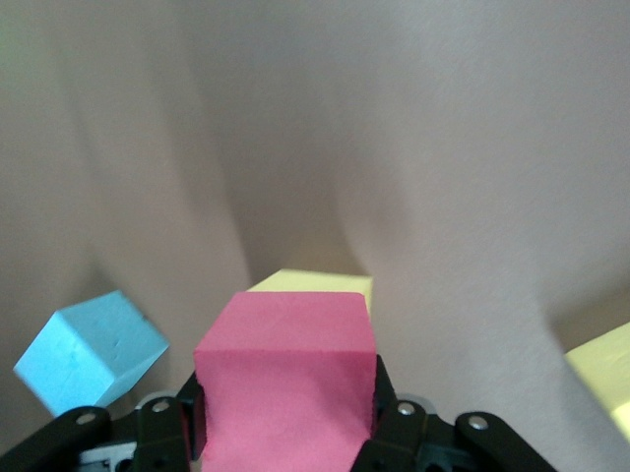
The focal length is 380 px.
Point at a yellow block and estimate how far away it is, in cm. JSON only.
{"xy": [287, 279], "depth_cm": 25.0}
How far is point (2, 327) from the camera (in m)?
0.343
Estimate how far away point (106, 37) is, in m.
0.275
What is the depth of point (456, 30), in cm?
21.6
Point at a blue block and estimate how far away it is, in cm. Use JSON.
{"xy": [96, 344], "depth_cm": 25.5}
